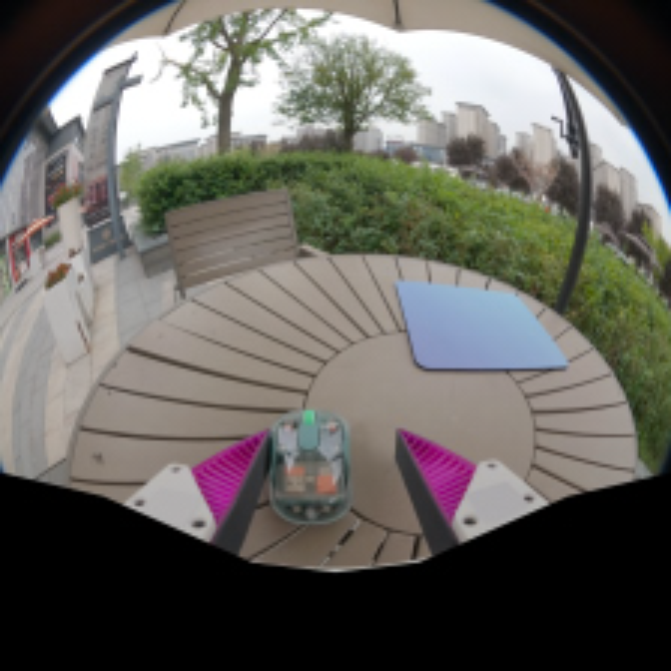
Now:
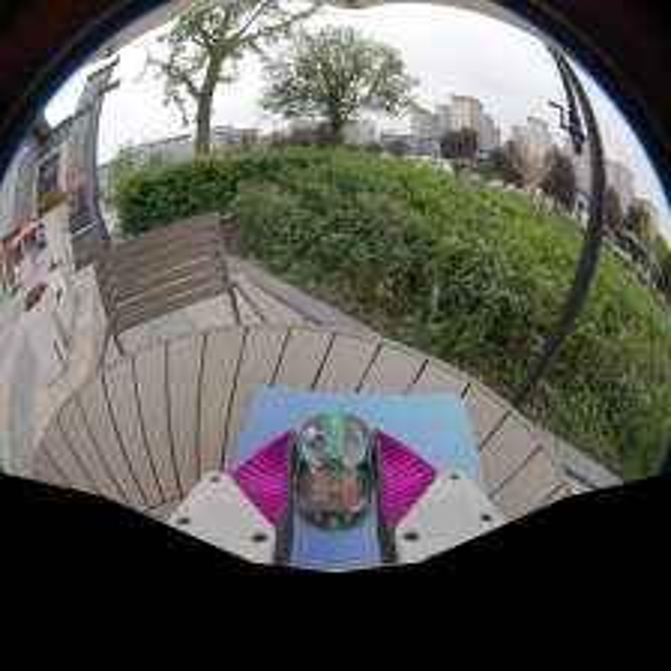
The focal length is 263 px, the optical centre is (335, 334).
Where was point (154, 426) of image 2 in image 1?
[313, 302]
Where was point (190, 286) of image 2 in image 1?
[261, 250]
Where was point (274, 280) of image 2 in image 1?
hidden
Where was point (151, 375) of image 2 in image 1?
[290, 278]
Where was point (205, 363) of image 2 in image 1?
[340, 271]
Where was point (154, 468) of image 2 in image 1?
[326, 325]
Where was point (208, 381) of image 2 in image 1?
[350, 279]
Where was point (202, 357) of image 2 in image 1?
[335, 268]
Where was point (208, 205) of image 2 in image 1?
hidden
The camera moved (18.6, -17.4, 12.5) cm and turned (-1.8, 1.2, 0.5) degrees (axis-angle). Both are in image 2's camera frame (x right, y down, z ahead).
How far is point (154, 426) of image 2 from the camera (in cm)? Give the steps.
Match in image 1: (313, 302)
Lens distortion: too large to triangulate
Estimated depth ≈ 25.2 cm
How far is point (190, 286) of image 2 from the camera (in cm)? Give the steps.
Match in image 1: (261, 250)
Lens distortion: too large to triangulate
Estimated depth ≈ 75.7 cm
